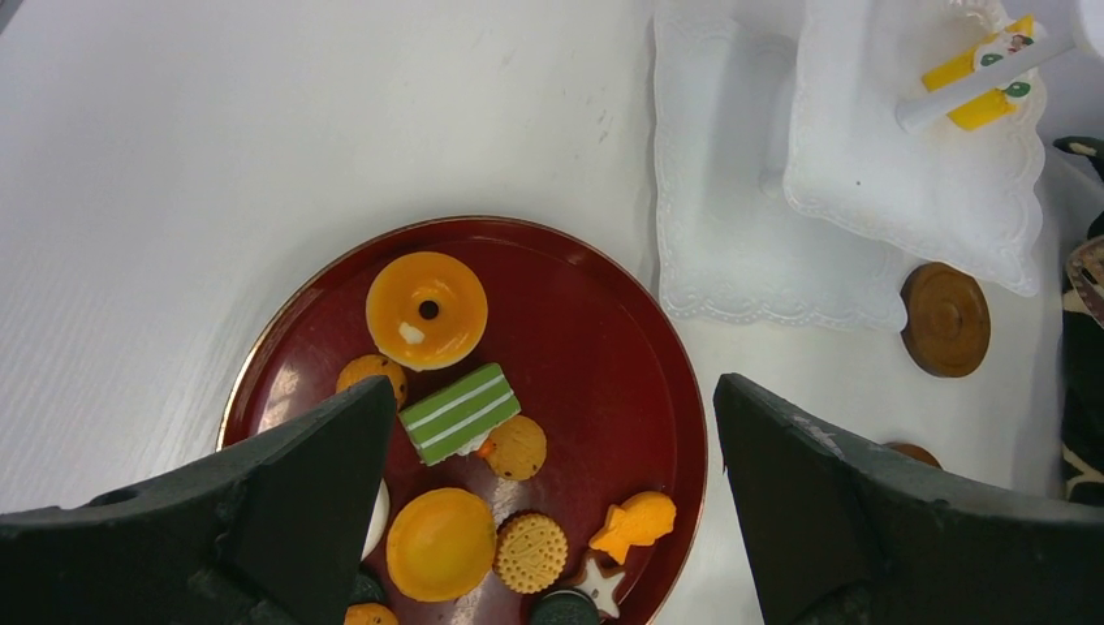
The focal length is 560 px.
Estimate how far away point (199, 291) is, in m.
0.317
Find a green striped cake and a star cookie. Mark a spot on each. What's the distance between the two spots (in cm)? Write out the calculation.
Green striped cake: pixel (460, 412), depth: about 33.1 cm
Star cookie: pixel (603, 587), depth: about 36.8 cm
Offset in the image plane: about 15.0 cm
Depth offset = 36.8 - 33.1 = 3.7 cm
Straight-line distance = sqrt(offset in the image plane^2 + depth offset^2) = sqrt(15.0^2 + 3.7^2) = 15.4 cm
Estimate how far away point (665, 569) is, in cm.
38.0
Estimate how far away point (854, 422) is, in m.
0.477
